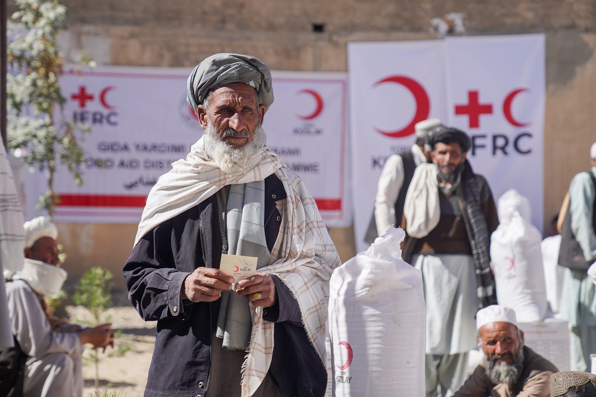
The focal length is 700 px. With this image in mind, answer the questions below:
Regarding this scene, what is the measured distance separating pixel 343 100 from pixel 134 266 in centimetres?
685

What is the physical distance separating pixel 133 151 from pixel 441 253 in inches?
202

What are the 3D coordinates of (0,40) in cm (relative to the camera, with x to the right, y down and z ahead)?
(-191, -102, 448)

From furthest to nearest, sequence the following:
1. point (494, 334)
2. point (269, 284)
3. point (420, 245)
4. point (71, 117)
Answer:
point (71, 117) → point (420, 245) → point (494, 334) → point (269, 284)

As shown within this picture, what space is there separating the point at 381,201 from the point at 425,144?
1.80 feet

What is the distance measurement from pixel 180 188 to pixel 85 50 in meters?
7.08

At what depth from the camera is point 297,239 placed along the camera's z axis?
2.39 m

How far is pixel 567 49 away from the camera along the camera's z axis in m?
8.93

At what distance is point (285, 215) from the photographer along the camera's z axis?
2426mm

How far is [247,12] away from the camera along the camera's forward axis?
29.8 feet

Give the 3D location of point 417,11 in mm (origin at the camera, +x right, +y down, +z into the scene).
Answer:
(1550, -2432, 9055)

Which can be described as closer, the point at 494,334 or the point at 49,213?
the point at 494,334

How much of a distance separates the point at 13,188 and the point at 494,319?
2665 millimetres

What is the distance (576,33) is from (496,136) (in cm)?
176

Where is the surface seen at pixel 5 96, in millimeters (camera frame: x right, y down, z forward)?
(-1923, -672, 4590)

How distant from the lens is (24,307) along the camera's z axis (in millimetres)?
3938

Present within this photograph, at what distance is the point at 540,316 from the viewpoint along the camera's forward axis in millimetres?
5211

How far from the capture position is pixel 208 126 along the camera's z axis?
245 centimetres

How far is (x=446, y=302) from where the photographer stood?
470 centimetres

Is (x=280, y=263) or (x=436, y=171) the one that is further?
(x=436, y=171)

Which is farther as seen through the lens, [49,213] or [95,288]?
[49,213]

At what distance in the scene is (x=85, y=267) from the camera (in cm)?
898

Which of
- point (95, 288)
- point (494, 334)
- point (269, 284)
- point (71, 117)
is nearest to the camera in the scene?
point (269, 284)
